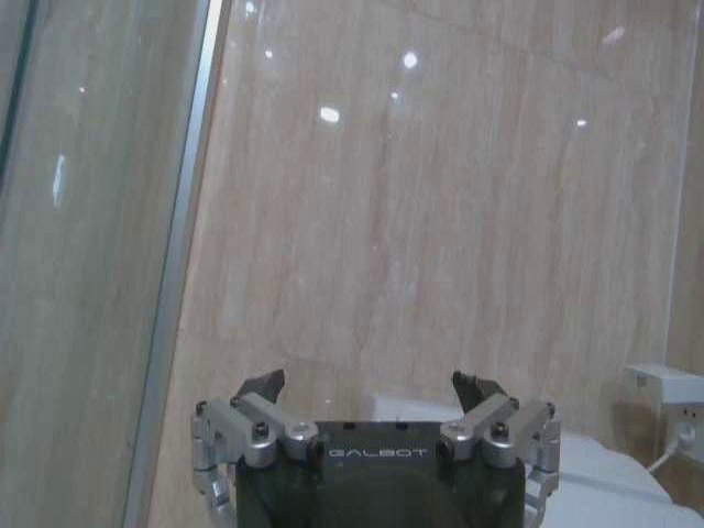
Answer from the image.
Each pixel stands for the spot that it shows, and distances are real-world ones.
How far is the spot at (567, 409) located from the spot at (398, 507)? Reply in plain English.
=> As the crow flies, the spot at (567, 409) to the spot at (398, 507) is 0.823 meters.
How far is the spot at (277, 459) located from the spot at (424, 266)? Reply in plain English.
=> As the crow flies, the spot at (277, 459) to the spot at (424, 266) is 0.648 meters.
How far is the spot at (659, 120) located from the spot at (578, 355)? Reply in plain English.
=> As the crow flies, the spot at (659, 120) to the spot at (578, 355) is 0.471 meters.
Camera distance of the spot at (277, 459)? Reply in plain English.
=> The spot at (277, 459) appears at a camera distance of 0.116 meters.
